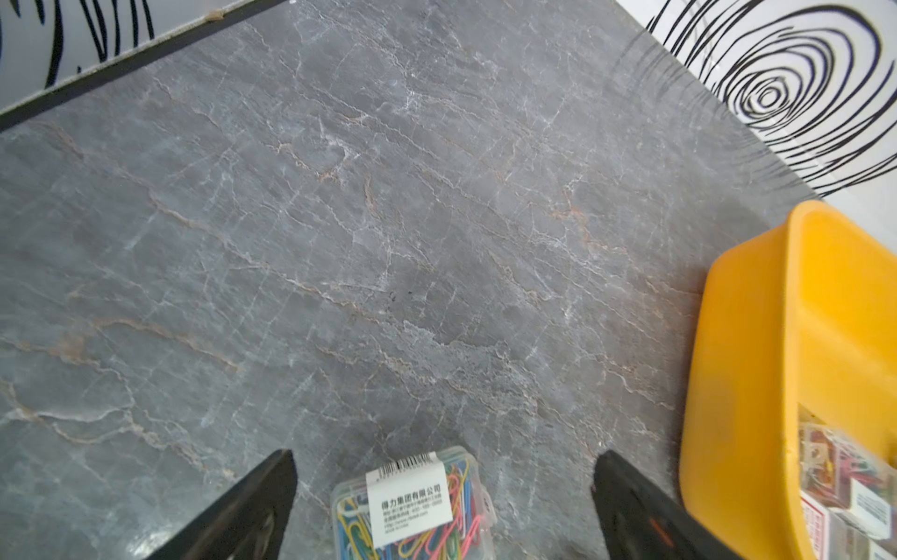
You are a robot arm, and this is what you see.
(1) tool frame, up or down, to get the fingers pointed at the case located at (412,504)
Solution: down
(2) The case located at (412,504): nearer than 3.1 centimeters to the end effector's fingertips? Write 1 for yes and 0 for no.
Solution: 0
